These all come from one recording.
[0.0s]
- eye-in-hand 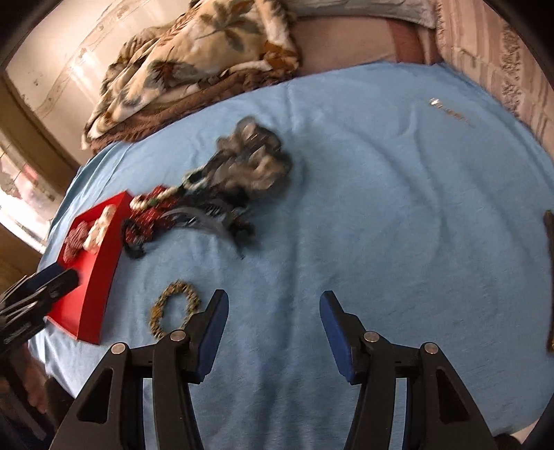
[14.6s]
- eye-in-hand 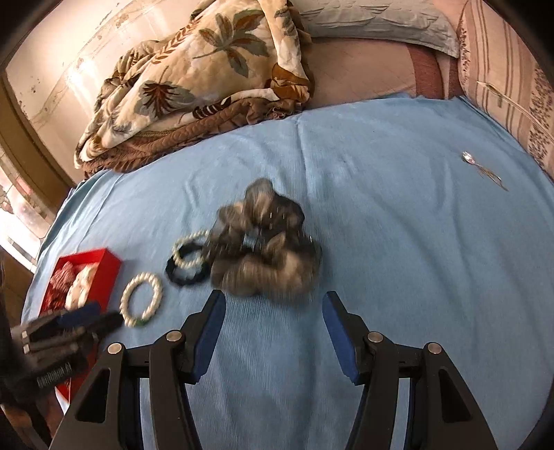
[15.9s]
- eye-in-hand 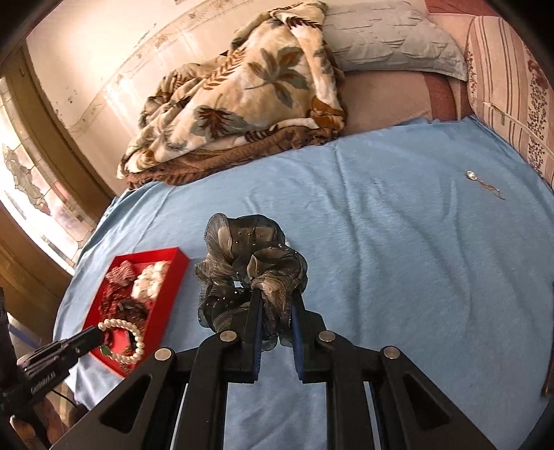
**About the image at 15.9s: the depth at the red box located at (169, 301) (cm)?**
Estimated at 29.1 cm.

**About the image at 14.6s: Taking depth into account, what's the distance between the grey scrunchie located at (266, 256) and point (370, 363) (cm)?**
Estimated: 10.5 cm.

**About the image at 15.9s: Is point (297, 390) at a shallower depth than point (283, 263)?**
No

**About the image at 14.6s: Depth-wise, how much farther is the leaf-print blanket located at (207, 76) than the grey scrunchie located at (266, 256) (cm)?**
Depth difference is 14.2 cm.

